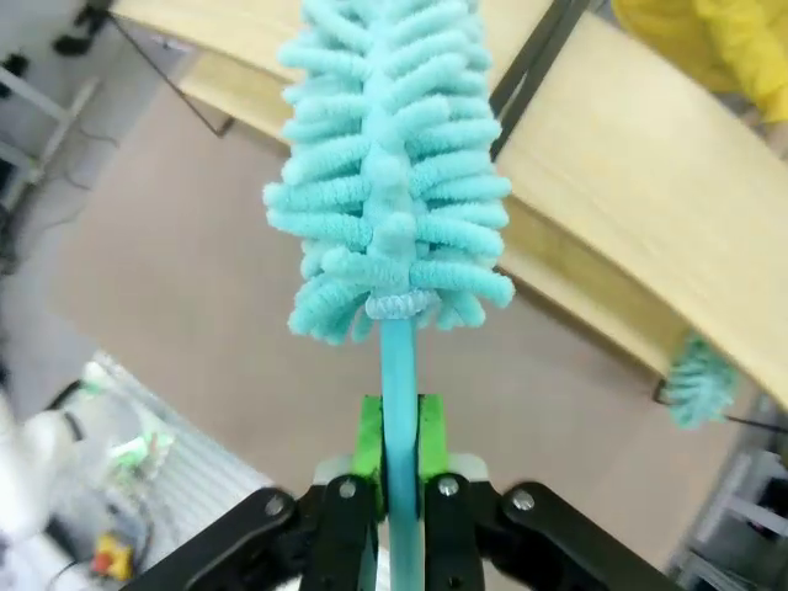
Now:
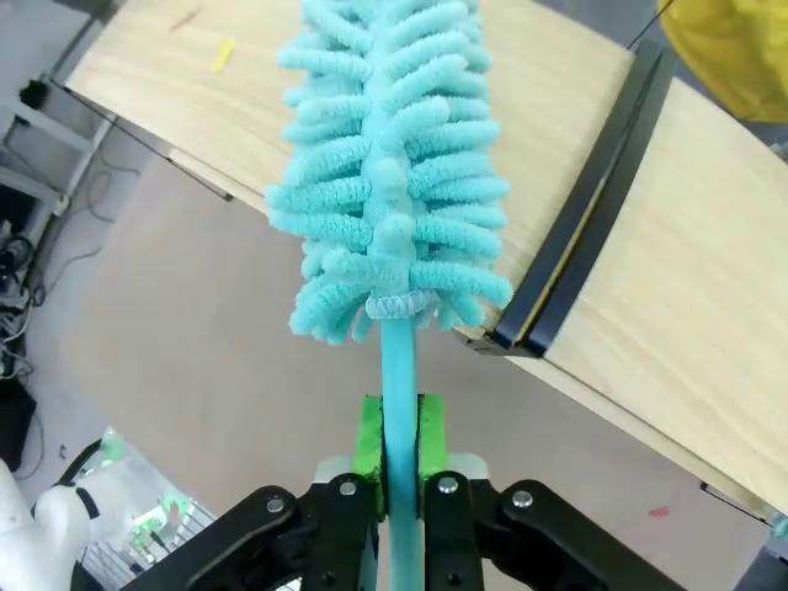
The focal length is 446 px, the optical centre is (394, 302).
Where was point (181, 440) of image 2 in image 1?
[168, 357]
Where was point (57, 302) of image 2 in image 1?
[30, 267]
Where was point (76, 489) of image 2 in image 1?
[64, 413]
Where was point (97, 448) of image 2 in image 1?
[79, 387]
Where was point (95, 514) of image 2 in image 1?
[81, 436]
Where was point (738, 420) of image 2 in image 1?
[656, 250]
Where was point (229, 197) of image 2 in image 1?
[226, 131]
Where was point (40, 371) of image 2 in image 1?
[14, 338]
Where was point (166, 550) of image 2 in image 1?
[145, 484]
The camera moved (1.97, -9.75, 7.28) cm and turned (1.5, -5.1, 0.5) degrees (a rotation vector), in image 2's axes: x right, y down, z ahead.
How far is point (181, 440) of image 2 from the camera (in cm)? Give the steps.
Match in image 1: (168, 357)
Lens distortion: too large to triangulate
Depth by eye ≈ 58.6 cm
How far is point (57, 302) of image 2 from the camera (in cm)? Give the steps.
Match in image 1: (30, 267)
Lens distortion: too large to triangulate
Depth by eye ≈ 164.5 cm
